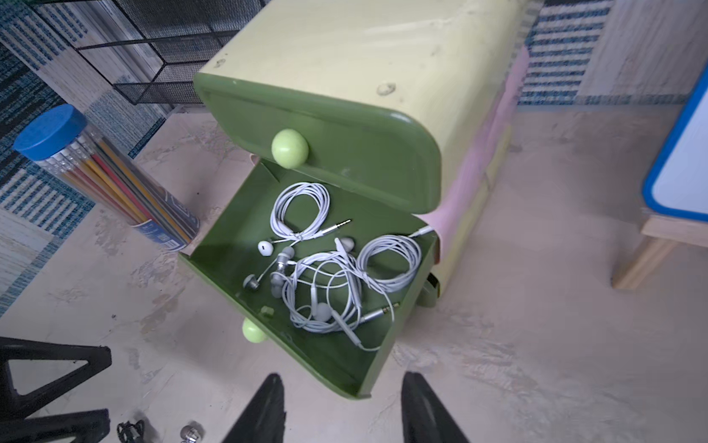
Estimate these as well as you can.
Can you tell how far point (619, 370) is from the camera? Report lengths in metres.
0.25 m, roughly.
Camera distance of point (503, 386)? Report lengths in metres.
Point (503, 386) sits about 0.26 m away.
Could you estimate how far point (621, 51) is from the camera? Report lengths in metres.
0.37 m, roughly.
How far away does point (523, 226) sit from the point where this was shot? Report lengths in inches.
Roughly 13 in from the viewpoint.
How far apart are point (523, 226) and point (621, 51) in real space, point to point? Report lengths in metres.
About 0.25 m apart.
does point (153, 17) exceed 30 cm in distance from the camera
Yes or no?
Yes.
